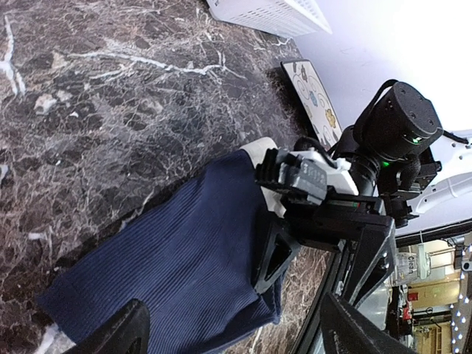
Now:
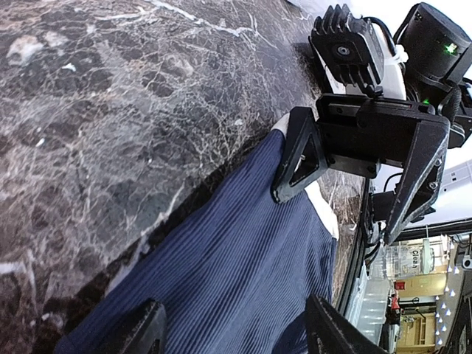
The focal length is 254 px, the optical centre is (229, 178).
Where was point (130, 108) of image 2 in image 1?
[115, 139]
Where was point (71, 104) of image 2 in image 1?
[77, 138]
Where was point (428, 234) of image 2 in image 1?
[422, 240]
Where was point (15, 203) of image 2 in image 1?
[42, 198]
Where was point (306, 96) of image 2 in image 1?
[276, 117]
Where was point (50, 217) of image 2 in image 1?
[64, 207]
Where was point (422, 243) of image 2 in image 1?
[418, 249]
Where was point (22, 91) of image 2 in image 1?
[45, 131]
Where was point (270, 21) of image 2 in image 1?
[240, 53]
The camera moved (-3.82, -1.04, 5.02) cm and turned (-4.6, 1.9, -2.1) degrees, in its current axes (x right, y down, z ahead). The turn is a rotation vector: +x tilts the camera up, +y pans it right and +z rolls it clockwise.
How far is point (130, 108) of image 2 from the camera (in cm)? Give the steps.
In image 1: (115, 139)
Lens distortion: too large to triangulate
Depth ≈ 10.8 cm
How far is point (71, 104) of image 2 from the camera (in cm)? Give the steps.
In image 1: (77, 138)
Lens distortion: too large to triangulate
Depth ≈ 8.5 cm
